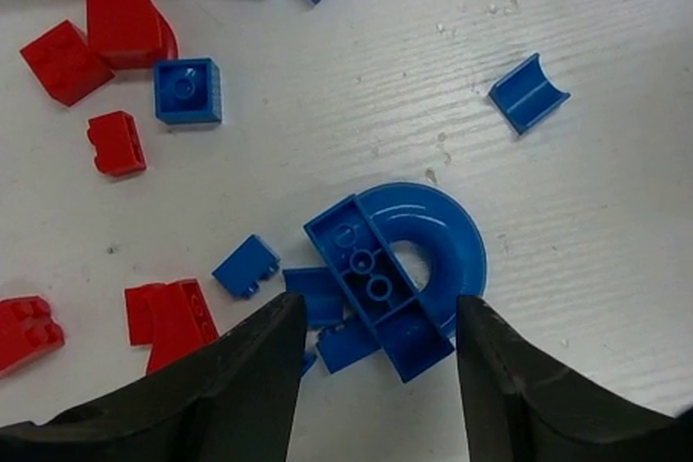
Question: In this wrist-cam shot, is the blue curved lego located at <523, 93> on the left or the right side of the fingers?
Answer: right

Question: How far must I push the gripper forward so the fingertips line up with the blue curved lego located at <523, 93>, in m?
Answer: 0.058

